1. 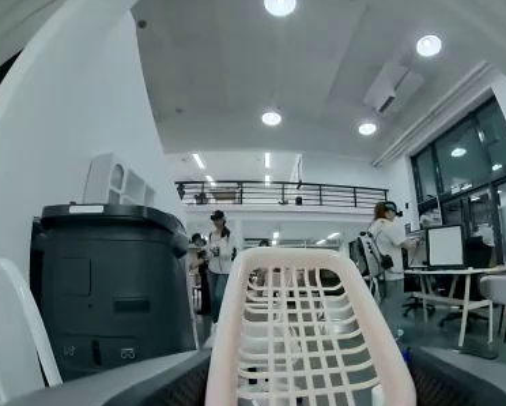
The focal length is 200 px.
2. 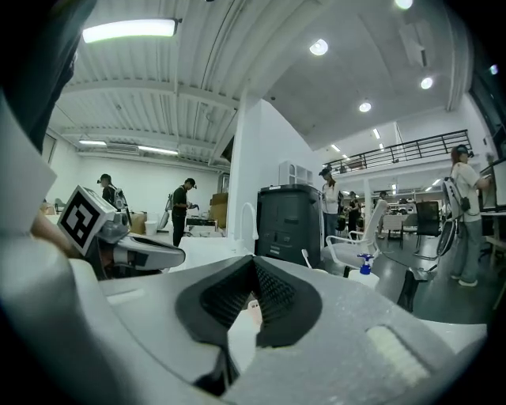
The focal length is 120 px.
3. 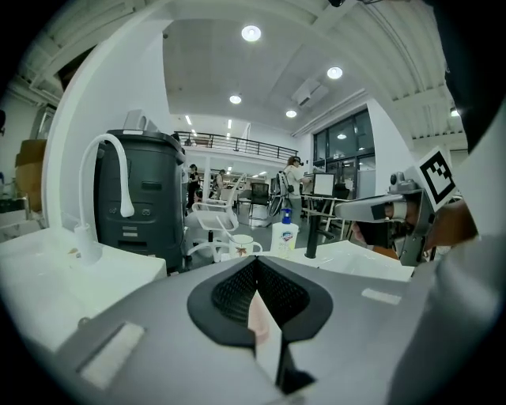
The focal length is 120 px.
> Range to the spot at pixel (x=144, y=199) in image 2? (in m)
3.39 m
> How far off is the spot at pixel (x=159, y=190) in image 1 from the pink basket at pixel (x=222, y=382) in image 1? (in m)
3.45 m
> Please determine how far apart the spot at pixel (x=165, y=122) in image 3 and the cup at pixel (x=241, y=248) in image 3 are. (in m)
3.55 m
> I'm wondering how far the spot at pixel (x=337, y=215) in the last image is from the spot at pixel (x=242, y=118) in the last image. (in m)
7.00 m
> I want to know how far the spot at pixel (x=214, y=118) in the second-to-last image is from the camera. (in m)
2.10 m
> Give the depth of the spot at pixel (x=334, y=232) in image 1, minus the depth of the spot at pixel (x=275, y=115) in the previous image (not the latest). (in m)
3.26 m
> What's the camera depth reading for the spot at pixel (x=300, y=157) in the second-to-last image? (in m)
3.00 m
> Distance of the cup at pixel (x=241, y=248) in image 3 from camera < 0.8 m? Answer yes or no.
yes
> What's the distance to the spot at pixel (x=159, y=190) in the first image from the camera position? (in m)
3.21 m
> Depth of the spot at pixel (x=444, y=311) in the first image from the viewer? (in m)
1.94 m
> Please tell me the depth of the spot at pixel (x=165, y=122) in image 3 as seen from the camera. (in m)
2.24 m
